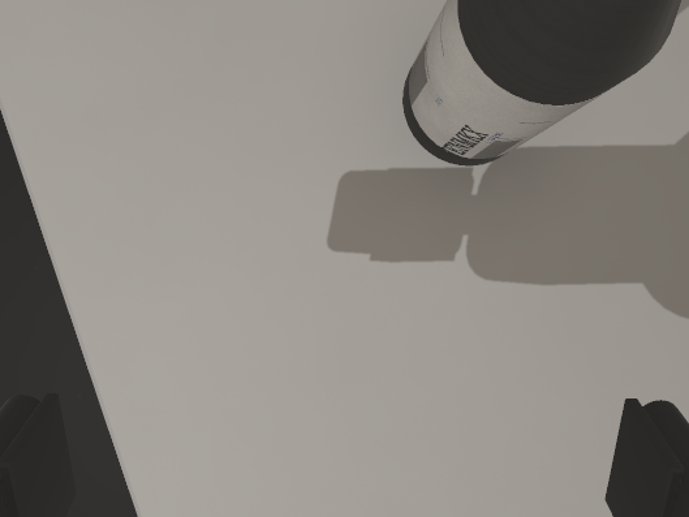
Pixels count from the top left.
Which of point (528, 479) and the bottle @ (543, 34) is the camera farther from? point (528, 479)
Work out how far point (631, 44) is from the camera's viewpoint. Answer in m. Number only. 0.148
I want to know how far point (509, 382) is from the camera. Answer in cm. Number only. 26.1
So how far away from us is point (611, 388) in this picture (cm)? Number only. 26.3
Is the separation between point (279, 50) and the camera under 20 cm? no
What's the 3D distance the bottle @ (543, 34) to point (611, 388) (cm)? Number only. 16.4
